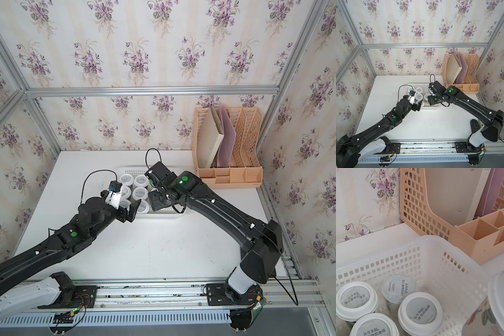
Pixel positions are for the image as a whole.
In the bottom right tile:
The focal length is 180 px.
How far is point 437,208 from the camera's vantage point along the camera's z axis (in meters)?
0.531

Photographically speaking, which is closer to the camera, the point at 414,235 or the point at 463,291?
the point at 463,291

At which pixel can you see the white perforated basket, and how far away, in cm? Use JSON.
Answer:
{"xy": [368, 265], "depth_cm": 33.0}

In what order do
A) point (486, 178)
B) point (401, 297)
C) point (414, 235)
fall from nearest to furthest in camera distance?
point (401, 297) < point (486, 178) < point (414, 235)

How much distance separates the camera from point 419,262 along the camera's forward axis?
381 mm

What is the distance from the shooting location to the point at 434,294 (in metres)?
0.401

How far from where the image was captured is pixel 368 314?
0.255 metres

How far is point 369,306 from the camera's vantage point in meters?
0.268

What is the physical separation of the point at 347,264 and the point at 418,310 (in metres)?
0.149

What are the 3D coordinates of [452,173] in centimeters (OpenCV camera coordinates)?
(7.7, -17.8, 47.6)

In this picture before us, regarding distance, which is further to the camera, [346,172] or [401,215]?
[401,215]

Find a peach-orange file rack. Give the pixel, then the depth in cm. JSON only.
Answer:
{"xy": [423, 200], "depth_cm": 53.2}

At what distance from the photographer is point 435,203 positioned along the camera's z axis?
535 mm

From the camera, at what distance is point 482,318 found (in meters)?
0.158

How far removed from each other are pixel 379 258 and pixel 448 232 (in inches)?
8.39

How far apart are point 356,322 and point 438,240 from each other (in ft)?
0.750

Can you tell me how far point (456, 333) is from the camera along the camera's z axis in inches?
13.24

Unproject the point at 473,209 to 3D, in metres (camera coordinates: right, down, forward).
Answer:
(0.125, -0.094, 0.463)

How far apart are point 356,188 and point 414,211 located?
0.614ft
